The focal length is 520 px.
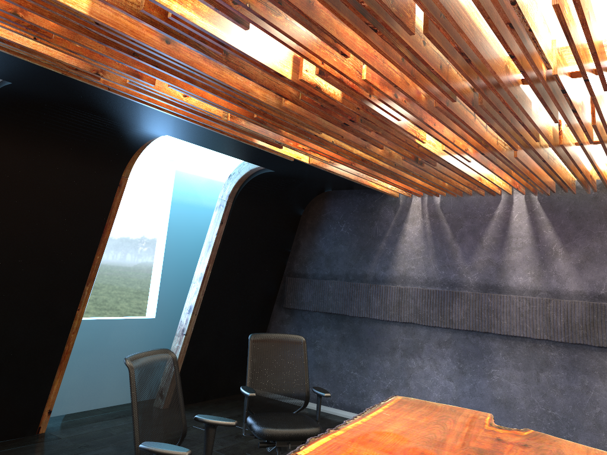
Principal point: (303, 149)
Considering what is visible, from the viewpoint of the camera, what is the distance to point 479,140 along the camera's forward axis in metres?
4.14

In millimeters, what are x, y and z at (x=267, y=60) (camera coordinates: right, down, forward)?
(-205, -512, 2974)

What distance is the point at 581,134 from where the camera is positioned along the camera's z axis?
3919mm

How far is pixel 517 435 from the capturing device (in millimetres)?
3585

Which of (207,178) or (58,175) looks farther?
(207,178)

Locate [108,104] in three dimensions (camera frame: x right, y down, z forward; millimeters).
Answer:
(-1629, -377, 4350)

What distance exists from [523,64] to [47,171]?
4.19 meters

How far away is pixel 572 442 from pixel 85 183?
463cm

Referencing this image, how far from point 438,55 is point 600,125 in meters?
1.67

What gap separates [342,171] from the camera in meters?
5.88

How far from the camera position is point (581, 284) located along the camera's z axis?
572cm

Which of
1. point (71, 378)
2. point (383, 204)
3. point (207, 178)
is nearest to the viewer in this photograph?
point (71, 378)

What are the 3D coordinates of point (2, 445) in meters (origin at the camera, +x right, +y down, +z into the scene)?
(-2.84, 2.79, 4.91)

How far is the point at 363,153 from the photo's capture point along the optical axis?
197 inches

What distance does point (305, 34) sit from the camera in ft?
8.86

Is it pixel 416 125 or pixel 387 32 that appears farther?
pixel 416 125

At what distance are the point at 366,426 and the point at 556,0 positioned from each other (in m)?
2.89

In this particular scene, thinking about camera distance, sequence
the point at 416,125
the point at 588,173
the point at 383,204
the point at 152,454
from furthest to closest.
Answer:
1. the point at 383,204
2. the point at 588,173
3. the point at 416,125
4. the point at 152,454

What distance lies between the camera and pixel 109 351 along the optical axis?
6.56 meters

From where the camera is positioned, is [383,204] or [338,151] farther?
[383,204]

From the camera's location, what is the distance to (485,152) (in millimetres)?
4512

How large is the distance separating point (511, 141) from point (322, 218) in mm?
4122

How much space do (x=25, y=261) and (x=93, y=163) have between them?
110cm
